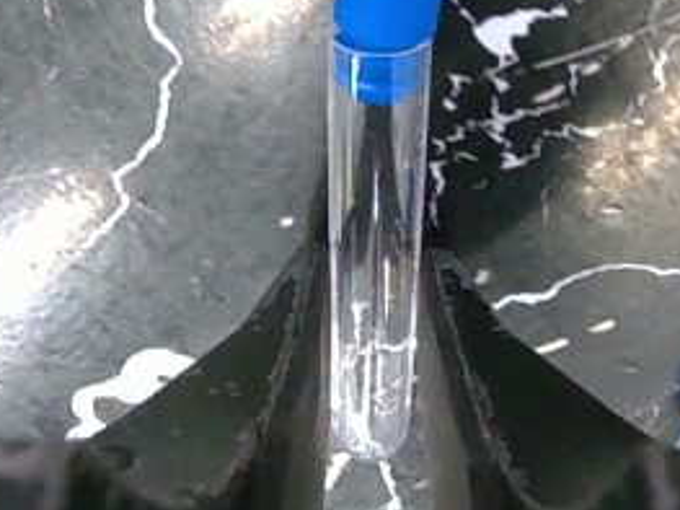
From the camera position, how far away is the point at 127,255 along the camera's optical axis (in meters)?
0.158

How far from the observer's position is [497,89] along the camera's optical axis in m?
0.131

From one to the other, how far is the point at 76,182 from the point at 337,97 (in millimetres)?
46

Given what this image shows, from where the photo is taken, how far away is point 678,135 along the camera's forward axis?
0.131 m

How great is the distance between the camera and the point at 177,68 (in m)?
0.136

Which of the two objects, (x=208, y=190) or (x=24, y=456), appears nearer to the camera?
(x=24, y=456)

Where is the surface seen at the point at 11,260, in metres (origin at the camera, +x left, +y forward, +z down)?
(0.052, 0.163, 0.000)

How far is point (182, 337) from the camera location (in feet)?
0.551

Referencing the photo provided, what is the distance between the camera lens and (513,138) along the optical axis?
13.5 centimetres

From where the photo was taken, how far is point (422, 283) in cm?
13.7

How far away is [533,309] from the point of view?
15.4cm

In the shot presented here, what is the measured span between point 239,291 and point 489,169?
45 mm

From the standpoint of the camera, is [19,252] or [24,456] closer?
[24,456]

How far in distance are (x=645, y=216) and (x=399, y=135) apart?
0.124ft

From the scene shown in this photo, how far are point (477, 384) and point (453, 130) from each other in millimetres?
51

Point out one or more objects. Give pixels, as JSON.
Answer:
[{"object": "clear blue-capped tube", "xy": [378, 185]}]

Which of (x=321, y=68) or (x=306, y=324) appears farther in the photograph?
(x=321, y=68)

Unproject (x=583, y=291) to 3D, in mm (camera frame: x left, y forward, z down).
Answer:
(-36, 150, 5)
